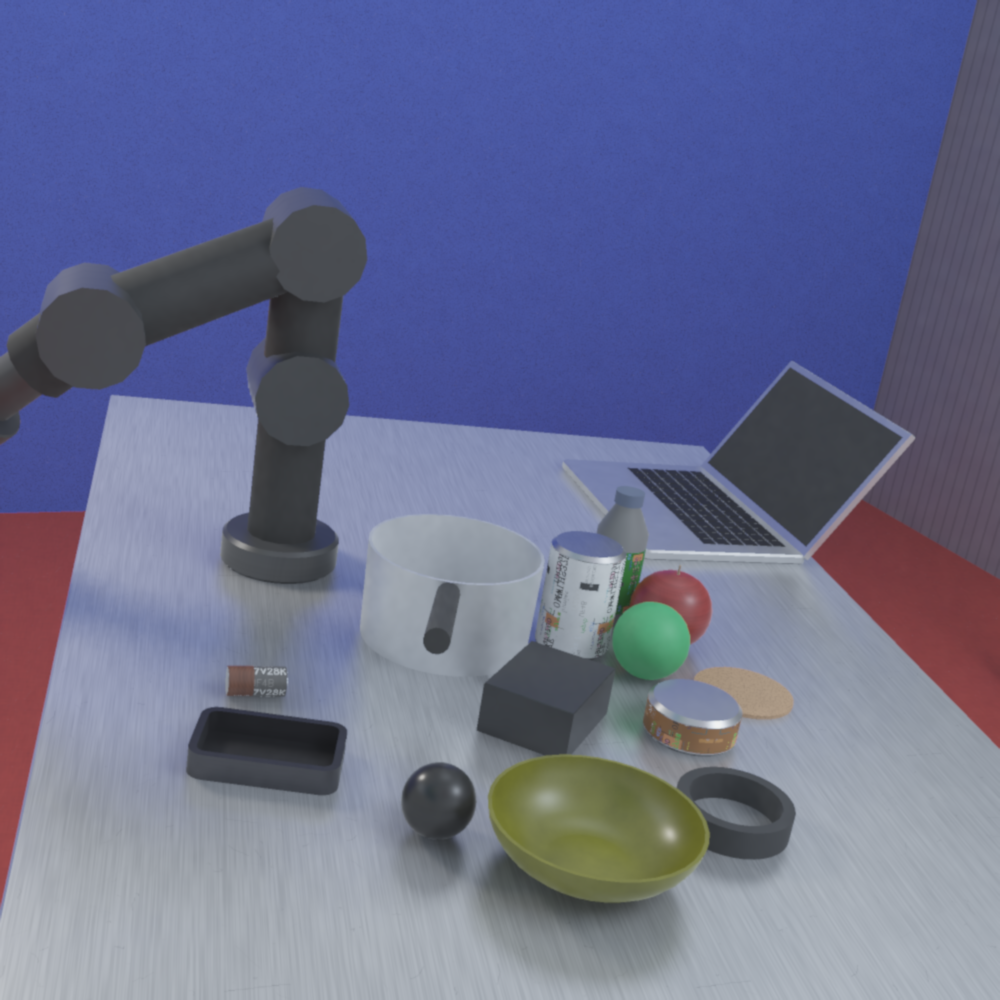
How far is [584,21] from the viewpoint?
363.4cm

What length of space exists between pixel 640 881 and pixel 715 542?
0.792 m

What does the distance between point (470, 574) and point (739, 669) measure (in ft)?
0.942

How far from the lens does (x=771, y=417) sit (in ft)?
6.318

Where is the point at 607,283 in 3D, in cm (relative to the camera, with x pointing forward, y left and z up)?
(395.9, -30.3, 61.1)

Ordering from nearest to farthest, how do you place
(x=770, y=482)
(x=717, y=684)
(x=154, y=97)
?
(x=717, y=684) → (x=770, y=482) → (x=154, y=97)

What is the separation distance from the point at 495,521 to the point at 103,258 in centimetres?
198.3

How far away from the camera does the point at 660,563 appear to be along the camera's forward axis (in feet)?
5.402

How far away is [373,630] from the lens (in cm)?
132.1

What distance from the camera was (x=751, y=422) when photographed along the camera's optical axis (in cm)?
195.5

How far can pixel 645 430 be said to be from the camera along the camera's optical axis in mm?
4207

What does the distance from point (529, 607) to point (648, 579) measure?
0.154 m

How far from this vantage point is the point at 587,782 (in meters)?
1.107

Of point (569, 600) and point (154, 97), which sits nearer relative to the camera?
point (569, 600)

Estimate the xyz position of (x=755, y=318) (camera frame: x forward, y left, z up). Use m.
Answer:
(4.227, -0.770, 0.547)

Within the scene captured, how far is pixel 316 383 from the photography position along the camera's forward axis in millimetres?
1371

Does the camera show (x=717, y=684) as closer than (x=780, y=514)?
Yes

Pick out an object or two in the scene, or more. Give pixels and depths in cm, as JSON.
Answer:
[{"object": "can", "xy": [692, 717], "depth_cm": 121.9}]
